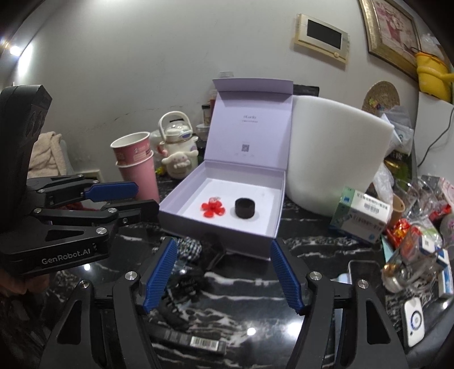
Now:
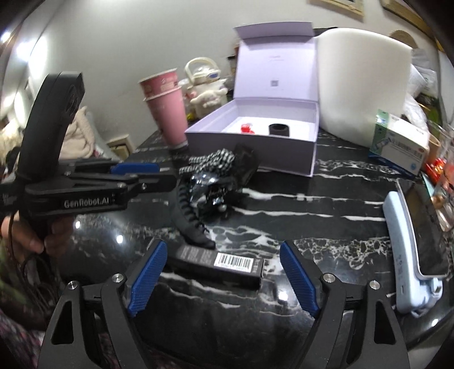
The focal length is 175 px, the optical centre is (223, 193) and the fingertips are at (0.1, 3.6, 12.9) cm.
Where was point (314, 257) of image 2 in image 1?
[266, 333]
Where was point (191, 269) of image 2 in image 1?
[172, 343]
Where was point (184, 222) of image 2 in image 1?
[162, 306]
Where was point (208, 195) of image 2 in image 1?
[181, 284]
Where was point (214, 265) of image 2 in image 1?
[190, 345]
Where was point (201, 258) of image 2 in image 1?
[180, 339]
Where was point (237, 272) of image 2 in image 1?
[207, 350]
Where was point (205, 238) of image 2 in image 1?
[180, 319]
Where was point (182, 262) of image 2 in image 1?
[165, 341]
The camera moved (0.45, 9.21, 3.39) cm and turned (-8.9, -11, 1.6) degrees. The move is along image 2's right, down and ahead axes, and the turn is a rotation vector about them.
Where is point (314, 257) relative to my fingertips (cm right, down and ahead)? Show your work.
In image 1: (266, 333)
Lens distortion: too large to triangulate
Depth by eye ≈ 15.2 cm
Right of the camera ≈ 9.3 cm
Down from the camera ≈ 6.4 cm
Offset = (right, down, depth) − fingertips = (9.3, 6.4, 15.2) − (0.1, 3.6, 12.9) = (9.2, 2.8, 2.3) cm
Would closing now pinch that exact spot? no
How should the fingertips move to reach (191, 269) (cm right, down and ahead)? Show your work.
In image 1: (172, 343)
Lens distortion: too large to triangulate
Depth by eye ≈ 16.0 cm
Right of the camera ≈ -3.2 cm
Down from the camera ≈ 7.5 cm
Offset = (right, down, depth) − fingertips = (-3.2, 7.5, 16.0) − (0.1, 3.6, 12.9) = (-3.3, 3.9, 3.1) cm
Would closing now pinch that exact spot? no
